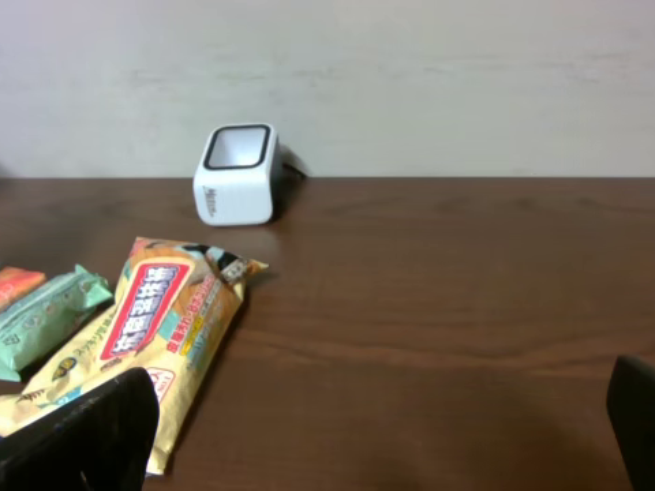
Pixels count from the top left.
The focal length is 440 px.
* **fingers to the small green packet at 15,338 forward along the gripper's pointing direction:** 7 in
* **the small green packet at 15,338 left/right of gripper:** left
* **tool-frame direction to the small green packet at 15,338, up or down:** down
